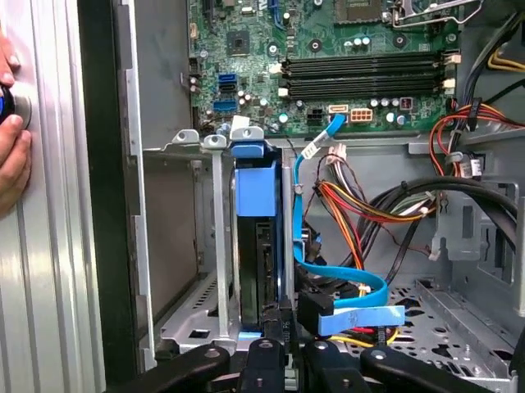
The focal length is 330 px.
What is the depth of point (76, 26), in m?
0.340
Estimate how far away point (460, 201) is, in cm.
25.7
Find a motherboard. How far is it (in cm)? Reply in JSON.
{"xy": [287, 65], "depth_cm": 29.0}
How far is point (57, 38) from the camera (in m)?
0.343
